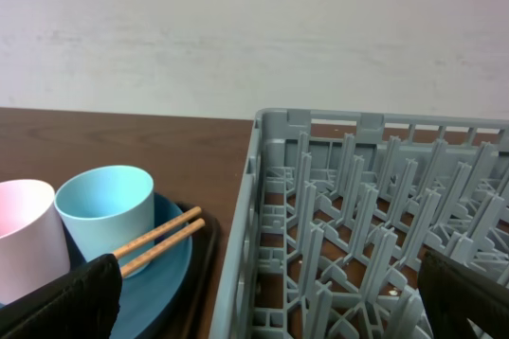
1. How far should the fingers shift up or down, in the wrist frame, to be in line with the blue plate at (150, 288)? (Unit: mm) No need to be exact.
down by 142
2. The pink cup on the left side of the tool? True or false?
true
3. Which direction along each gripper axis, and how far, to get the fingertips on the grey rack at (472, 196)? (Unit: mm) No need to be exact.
right by 269 / down by 127 / forward by 273
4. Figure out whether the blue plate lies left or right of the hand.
left
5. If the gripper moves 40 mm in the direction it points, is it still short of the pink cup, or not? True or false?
true
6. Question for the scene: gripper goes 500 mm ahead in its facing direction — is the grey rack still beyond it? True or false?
false
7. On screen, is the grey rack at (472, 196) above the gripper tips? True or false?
true
